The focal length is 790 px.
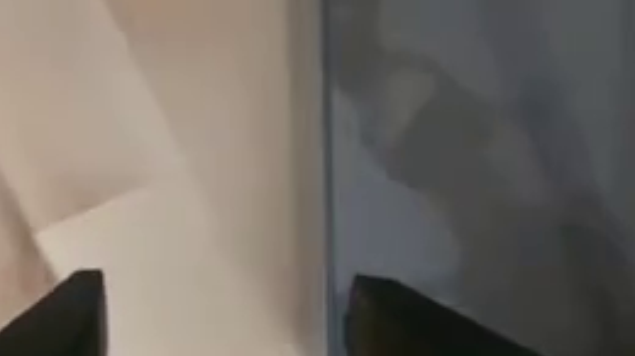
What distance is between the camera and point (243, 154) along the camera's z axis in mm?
214

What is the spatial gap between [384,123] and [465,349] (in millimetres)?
138

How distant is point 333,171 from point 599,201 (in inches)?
3.04

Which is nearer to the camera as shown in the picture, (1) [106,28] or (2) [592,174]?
(1) [106,28]

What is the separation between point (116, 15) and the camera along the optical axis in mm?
193

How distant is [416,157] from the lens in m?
0.225

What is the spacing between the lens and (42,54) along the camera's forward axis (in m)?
0.192

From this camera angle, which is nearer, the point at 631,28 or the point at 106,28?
the point at 106,28

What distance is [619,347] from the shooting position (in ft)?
0.859

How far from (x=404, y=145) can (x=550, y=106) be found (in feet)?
0.133

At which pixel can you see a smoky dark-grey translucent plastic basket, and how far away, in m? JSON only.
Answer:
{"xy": [558, 37], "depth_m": 0.221}

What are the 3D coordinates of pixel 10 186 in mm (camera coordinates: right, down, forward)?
(-82, 2, 203)

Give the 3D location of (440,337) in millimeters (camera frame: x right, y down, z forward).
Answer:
(12, 17, 87)

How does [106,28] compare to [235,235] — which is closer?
[106,28]

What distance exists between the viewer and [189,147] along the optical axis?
0.689ft

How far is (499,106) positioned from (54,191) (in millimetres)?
122

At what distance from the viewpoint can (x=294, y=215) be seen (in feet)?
0.734

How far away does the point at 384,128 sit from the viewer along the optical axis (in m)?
0.220
